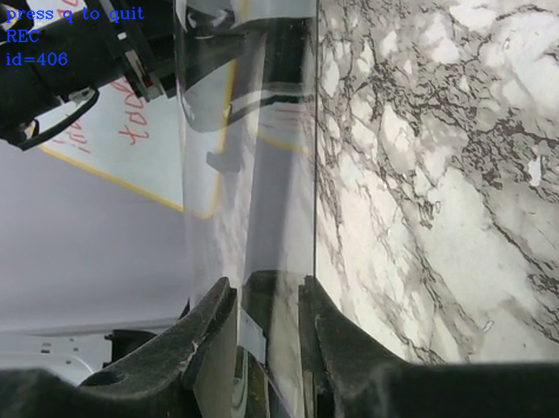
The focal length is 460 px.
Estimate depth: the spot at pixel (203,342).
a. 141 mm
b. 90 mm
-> b. 90 mm
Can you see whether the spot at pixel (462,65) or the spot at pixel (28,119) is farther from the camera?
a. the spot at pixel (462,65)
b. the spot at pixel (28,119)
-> b. the spot at pixel (28,119)
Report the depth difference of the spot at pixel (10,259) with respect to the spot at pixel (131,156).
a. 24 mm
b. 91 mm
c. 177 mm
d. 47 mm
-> c. 177 mm
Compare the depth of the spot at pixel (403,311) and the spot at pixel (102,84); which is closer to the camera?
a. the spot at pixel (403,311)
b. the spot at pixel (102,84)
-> a. the spot at pixel (403,311)
